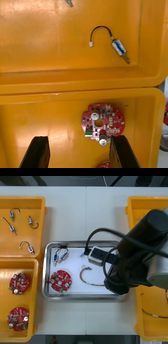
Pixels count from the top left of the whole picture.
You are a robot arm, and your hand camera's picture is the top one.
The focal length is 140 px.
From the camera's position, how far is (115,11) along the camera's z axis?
24.0cm

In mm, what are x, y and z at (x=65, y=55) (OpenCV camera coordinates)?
(-35, -55, 260)

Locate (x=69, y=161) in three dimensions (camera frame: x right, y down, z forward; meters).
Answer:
(-0.035, 0.184, 0.337)

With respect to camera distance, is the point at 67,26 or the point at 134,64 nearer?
the point at 67,26

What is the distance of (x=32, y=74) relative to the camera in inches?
9.85

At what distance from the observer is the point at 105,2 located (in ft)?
0.770

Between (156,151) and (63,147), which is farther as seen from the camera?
(63,147)

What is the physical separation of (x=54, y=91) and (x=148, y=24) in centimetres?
19.0

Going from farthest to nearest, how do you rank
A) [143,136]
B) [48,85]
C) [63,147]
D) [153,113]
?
[63,147] → [143,136] → [153,113] → [48,85]

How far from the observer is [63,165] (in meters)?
0.340

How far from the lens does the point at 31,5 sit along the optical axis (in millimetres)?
230

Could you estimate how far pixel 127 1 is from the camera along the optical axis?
236mm

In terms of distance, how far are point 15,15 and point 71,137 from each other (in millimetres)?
274

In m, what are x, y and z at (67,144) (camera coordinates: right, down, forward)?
(-0.037, 0.139, 0.323)

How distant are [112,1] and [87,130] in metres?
0.260

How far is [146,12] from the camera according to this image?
231mm

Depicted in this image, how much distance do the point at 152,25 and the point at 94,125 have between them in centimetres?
22.0

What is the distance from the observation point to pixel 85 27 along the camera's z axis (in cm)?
24.6

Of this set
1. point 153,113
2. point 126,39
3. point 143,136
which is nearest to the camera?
point 153,113

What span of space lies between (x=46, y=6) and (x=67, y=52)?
88mm

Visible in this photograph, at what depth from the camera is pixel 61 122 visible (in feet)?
0.997

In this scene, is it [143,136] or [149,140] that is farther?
[143,136]

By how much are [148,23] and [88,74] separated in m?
0.132
